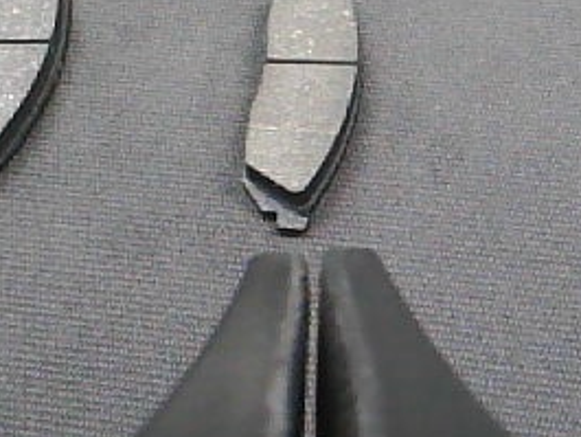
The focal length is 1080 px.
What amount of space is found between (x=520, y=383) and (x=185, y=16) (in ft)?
0.592

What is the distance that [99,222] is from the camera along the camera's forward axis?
358 millimetres

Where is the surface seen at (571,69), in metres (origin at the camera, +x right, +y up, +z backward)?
(0.099, 0.052, -0.377)

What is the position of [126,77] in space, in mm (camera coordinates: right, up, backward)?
(-59, 50, -389)

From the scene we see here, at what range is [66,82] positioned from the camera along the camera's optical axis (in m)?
0.391

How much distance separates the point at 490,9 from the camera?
39.3 centimetres

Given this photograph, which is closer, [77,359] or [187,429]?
[187,429]

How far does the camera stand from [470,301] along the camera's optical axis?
33.4 cm

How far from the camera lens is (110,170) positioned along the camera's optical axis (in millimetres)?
368

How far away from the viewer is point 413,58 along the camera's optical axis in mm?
384

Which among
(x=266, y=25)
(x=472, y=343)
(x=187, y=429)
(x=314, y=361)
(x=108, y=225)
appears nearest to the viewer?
(x=187, y=429)

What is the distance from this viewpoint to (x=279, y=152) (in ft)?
1.150

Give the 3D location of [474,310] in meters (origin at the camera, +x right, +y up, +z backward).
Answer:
(0.055, -0.027, -0.333)

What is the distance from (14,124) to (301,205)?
10.3 centimetres

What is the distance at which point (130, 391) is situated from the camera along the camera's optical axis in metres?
0.328

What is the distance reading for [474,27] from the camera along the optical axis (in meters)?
0.389

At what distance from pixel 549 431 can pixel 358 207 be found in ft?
0.291

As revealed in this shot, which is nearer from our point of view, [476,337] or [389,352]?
[389,352]

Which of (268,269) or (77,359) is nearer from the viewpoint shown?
(268,269)

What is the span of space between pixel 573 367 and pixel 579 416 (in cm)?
1.4

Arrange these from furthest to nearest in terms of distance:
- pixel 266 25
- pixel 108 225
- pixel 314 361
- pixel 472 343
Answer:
pixel 266 25
pixel 108 225
pixel 472 343
pixel 314 361

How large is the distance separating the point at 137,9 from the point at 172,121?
56 mm

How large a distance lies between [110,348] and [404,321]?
0.241 metres
